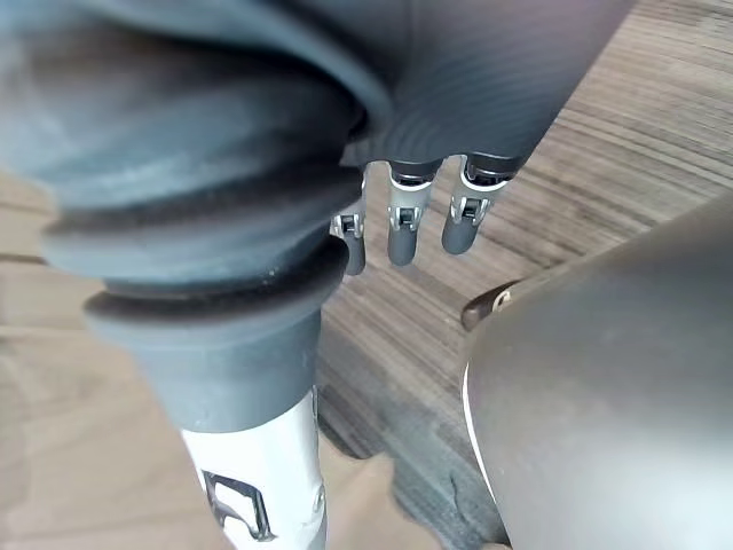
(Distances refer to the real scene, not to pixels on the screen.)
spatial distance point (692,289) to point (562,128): 58 cm.
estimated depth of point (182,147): 4 cm.
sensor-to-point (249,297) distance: 6 cm.
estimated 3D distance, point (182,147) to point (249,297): 2 cm.
